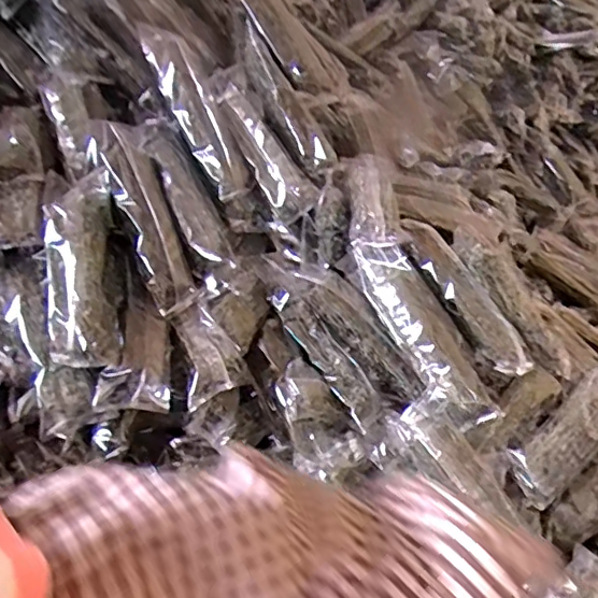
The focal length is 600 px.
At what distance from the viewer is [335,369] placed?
2.863 feet

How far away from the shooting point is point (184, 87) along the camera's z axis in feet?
2.998

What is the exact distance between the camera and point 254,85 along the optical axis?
974mm

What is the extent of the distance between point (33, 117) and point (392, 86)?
88.5cm

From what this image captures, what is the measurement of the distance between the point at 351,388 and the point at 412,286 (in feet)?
0.599

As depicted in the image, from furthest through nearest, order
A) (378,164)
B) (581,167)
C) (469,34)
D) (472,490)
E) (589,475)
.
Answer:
1. (581,167)
2. (469,34)
3. (378,164)
4. (589,475)
5. (472,490)

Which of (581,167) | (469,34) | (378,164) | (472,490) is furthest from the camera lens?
(581,167)

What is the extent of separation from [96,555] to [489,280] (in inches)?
33.02

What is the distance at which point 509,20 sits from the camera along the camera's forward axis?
204.9 centimetres

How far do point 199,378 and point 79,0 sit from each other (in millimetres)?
574

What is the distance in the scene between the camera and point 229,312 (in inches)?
33.68

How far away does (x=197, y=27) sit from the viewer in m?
1.055

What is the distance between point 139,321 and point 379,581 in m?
0.641

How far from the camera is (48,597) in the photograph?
169 mm

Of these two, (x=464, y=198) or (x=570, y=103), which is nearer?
(x=464, y=198)

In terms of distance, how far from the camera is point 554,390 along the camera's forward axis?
928mm

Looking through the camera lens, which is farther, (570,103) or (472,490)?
(570,103)

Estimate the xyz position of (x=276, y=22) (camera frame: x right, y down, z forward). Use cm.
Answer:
(-4.0, -50.5, 109.8)

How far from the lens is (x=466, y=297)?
2.983 feet

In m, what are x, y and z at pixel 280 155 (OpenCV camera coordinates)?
(-0.029, -0.221, 0.926)

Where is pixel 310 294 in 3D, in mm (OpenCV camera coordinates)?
(17, -7, 902)

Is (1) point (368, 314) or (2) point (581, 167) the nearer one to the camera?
(1) point (368, 314)

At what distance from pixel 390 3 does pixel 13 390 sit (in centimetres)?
144.3
